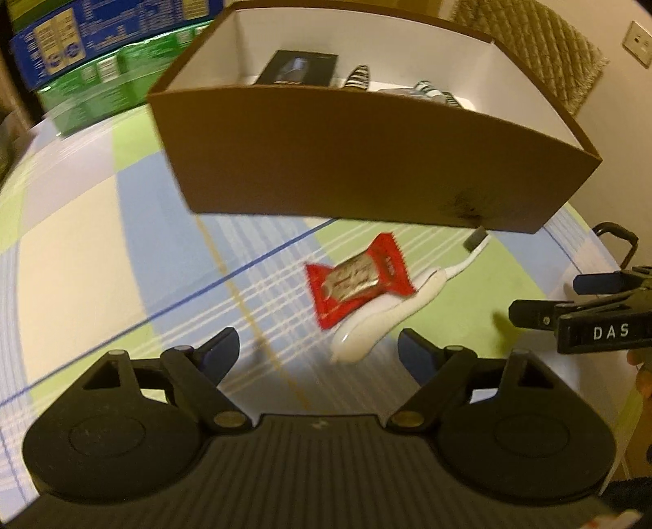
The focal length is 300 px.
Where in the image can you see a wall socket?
[638,43]

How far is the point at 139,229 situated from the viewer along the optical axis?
0.23 metres

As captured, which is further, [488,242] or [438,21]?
[438,21]

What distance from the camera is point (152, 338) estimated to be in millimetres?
188

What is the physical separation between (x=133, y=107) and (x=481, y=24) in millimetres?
803

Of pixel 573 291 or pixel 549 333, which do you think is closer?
pixel 549 333

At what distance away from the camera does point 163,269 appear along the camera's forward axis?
21.4 centimetres

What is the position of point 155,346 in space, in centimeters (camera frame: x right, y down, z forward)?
(-11.6, 6.2, 18.6)

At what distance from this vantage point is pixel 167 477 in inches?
1.53

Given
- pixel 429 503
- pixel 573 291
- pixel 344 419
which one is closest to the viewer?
pixel 429 503

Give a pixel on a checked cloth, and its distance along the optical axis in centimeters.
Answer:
(82, 228), 22.5 centimeters

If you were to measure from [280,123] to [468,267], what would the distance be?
185 mm

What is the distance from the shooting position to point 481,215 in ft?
0.77

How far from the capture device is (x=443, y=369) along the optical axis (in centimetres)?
8.1

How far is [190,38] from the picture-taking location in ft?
0.89

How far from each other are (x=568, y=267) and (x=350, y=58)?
0.36 m

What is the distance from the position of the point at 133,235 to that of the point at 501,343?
0.32m

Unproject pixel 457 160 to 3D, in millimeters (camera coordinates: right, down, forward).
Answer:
(93, -66, 182)

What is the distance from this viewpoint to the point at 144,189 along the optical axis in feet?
0.82
